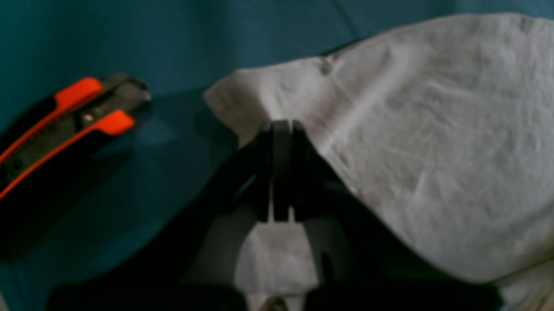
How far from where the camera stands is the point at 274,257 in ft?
0.522

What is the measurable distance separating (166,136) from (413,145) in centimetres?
15.8

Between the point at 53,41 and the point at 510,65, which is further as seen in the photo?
the point at 510,65

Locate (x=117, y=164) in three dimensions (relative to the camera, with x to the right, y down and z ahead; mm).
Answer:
(-97, 4, 138)

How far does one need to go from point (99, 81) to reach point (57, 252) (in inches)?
4.33

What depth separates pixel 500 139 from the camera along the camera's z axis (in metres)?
0.166

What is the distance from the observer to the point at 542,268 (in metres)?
0.191

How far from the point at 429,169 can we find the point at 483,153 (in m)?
0.043

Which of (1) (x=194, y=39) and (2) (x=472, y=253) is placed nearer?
(1) (x=194, y=39)

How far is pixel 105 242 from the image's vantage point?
146 millimetres

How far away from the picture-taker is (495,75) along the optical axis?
15.7 cm

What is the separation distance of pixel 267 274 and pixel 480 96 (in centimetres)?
19.0

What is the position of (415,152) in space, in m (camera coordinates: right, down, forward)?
(0.091, -0.004, 0.159)

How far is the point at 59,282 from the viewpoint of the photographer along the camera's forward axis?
0.147 m

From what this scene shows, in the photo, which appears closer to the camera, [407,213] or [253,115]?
[253,115]

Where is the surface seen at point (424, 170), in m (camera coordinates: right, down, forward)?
(0.099, 0.009, 0.163)

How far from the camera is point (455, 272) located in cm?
18.2

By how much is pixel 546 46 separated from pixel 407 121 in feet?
0.373

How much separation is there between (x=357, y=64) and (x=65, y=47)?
0.163 m

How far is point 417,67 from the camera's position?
0.490 feet

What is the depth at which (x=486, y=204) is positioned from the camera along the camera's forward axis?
17.4 centimetres
